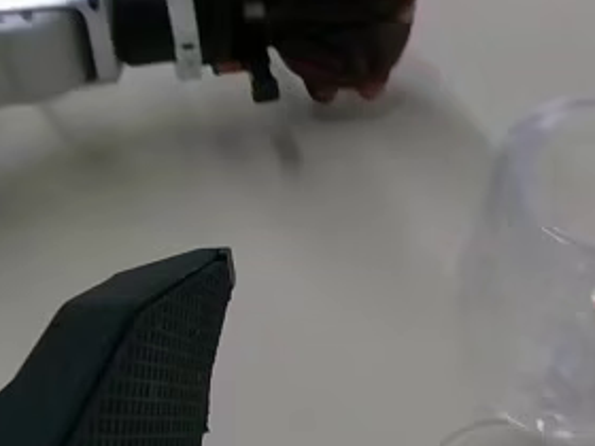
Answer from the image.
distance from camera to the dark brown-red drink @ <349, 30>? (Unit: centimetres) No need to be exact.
about 43 centimetres
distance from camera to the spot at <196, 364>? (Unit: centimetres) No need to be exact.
about 9 centimetres
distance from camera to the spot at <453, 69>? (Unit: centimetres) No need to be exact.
about 52 centimetres
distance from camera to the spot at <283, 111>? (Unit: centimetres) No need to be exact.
about 49 centimetres
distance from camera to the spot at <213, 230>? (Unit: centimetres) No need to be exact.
about 42 centimetres
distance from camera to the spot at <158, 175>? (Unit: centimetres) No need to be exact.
about 45 centimetres
